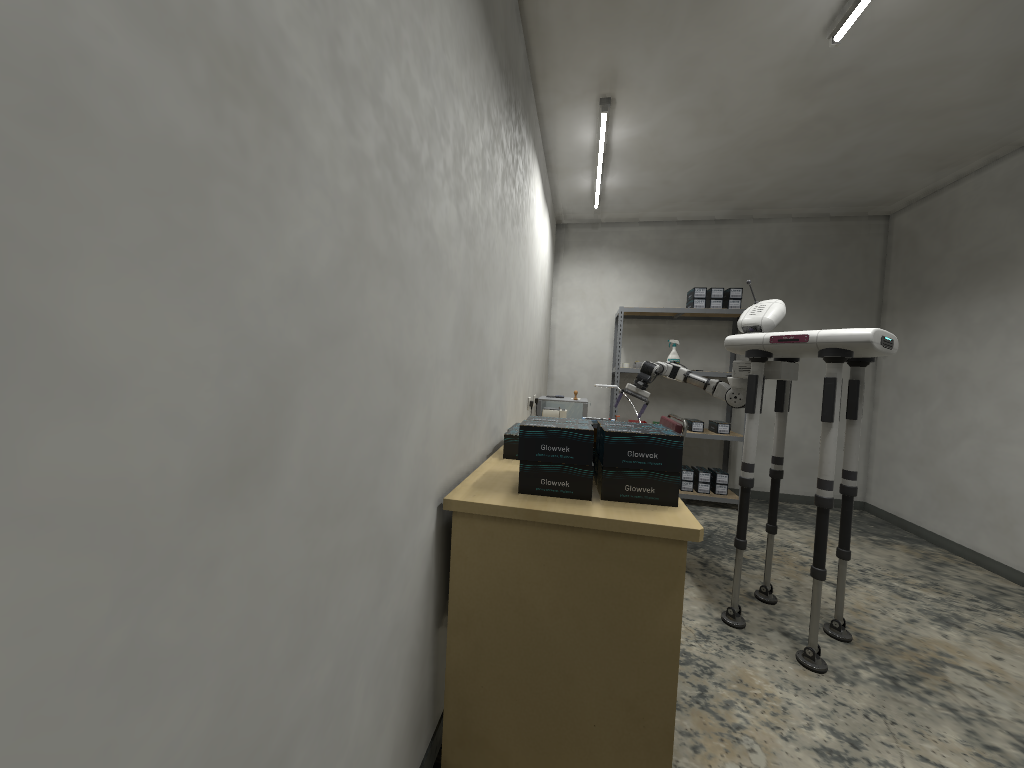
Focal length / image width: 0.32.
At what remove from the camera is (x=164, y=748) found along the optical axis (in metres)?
0.323

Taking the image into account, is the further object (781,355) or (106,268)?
(781,355)

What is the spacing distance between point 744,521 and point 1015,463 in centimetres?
202.5

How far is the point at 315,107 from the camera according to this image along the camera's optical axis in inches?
17.88

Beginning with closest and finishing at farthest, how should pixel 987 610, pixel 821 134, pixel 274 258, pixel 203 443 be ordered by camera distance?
pixel 203 443
pixel 274 258
pixel 987 610
pixel 821 134

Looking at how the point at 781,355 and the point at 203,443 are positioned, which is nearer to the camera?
the point at 203,443

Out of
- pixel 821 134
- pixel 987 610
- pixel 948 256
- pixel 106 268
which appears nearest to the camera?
pixel 106 268

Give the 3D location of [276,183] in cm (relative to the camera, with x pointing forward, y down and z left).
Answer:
(40.4, -22.3, 26.2)

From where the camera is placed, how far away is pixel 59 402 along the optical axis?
246 mm

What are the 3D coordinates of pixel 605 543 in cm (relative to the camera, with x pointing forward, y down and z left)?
(87.4, 38.3, -22.4)

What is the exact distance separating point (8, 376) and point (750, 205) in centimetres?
402.5

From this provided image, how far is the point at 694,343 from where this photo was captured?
3480mm

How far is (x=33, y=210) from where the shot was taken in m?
0.229

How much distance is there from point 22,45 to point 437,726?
1413 millimetres

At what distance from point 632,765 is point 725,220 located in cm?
390.8

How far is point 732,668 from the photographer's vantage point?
1380mm

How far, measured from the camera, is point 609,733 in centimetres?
88.3

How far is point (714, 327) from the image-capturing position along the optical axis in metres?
3.443

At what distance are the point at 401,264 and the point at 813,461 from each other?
406.3 cm

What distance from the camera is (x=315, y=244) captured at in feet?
1.533

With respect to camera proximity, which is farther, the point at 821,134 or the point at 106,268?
the point at 821,134

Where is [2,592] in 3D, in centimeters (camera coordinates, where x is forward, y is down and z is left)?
(22.6, 12.9, 31.6)

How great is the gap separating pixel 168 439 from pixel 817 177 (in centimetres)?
376.6
